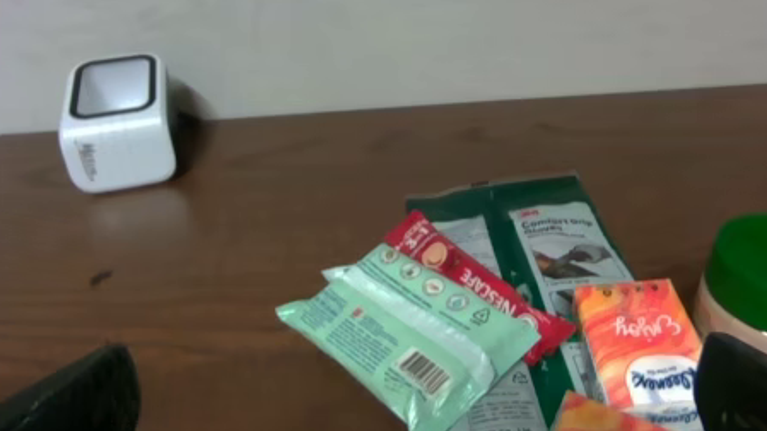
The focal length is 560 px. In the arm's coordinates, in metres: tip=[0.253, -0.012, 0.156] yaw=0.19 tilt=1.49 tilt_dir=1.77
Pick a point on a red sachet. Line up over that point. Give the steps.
Red sachet: pixel (474, 283)
Going straight down, the gripper lands: below the picture
Offset right in the picture ≈ 0.029 m
Offset up in the picture ≈ 0.199 m
Picture right, in the arm's axes = (cos(yaw), sin(yaw)) = (cos(0.19), sin(0.19)) = (0.982, 0.189)
Picture up, in the arm's axes = (-sin(yaw), cos(yaw)) = (-0.189, 0.982)
Move = offset right × picture right + offset up × picture up = 0.029 × (0.982, 0.189) + 0.199 × (-0.189, 0.982) = (-0.009, 0.201) m
New position = tip + move = (0.253, -0.012) + (-0.009, 0.201) = (0.244, 0.189) m
Distance to move = √((-0.009)² + 0.201²) = 0.201 m
Lined up to begin with (within 0.02 m)? 0.201 ≥ 0.02, so no
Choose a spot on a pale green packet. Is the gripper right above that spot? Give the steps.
Pale green packet: pixel (407, 342)
Going straight down, the gripper lands: below the picture
Offset right in the picture ≈ -0.010 m
Offset up in the picture ≈ 0.148 m
Picture right, in the arm's axes = (cos(yaw), sin(yaw)) = (cos(0.19), sin(0.19)) = (0.982, 0.189)
Picture up, in the arm's axes = (-sin(yaw), cos(yaw)) = (-0.189, 0.982)
Move = offset right × picture right + offset up × picture up = -0.010 × (0.982, 0.189) + 0.148 × (-0.189, 0.982) = (-0.038, 0.143) m
New position = tip + move = (0.253, -0.012) + (-0.038, 0.143) = (0.215, 0.131) m
Distance to move = √((-0.038)² + 0.143²) = 0.148 m
Lined up (within 0.02 m)? 0.148 ≥ 0.02, so no
